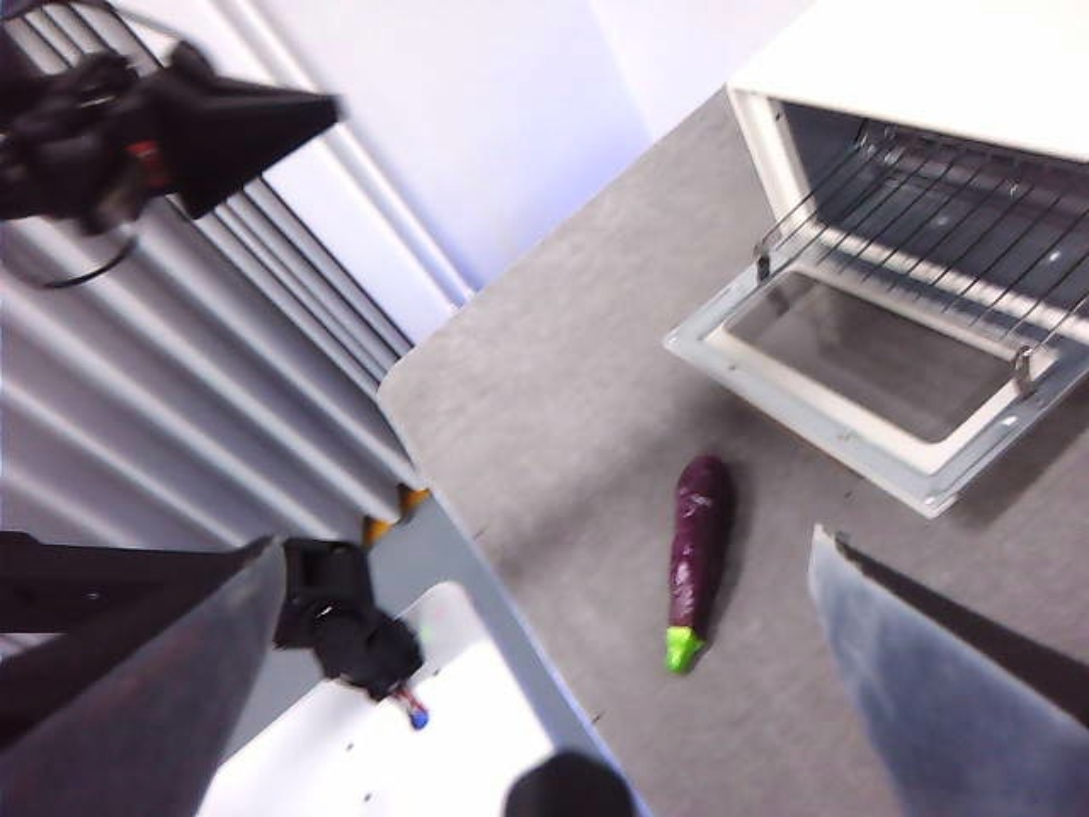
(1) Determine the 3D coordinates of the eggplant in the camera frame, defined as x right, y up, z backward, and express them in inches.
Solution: (4.4, -2.5, -22.9)
